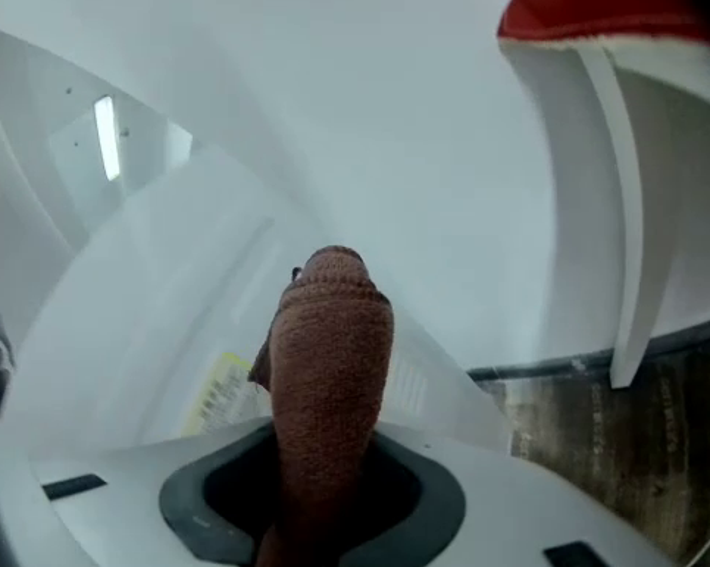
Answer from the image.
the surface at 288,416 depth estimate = 68 mm
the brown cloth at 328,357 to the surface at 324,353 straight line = 2 mm
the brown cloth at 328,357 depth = 70 mm
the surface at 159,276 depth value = 102 mm
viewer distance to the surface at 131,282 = 90 mm
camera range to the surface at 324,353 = 71 mm
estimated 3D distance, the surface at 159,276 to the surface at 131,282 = 17 mm
